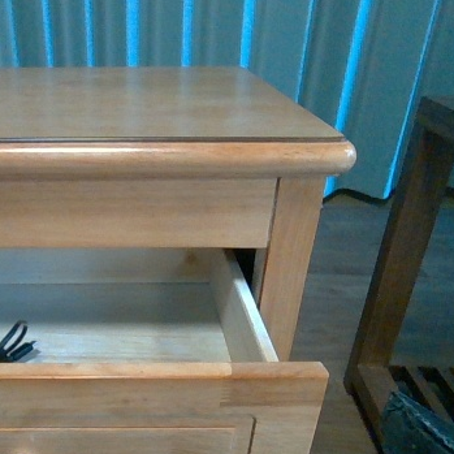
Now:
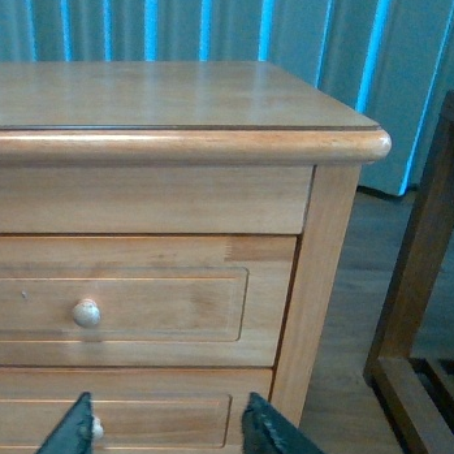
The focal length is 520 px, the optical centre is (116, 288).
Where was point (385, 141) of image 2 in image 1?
[350, 152]
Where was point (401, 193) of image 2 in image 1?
[385, 196]
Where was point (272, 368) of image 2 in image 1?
hidden
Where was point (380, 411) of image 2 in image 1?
[359, 421]
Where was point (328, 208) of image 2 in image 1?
[293, 222]
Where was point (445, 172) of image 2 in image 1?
[421, 180]
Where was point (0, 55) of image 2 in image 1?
out of view
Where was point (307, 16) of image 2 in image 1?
[289, 19]
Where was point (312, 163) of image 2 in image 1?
[276, 175]
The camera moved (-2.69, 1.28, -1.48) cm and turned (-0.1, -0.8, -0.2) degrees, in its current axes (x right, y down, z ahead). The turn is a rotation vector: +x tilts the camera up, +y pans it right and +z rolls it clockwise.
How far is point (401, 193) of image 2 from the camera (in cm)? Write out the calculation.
Match in image 1: (385, 196)
Lens distortion: small
Corrected for the turn = (385, 196) rotated by (0.1, 0.8, 0.2) degrees = (395, 195)
Disparity in x = 395 - 401 = -6 px, too small to triangulate
Estimated depth ≈ 153.9 cm
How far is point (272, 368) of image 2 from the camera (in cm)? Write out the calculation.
Match in image 1: hidden, so can't triangulate
Estimated depth ≈ 52.3 cm
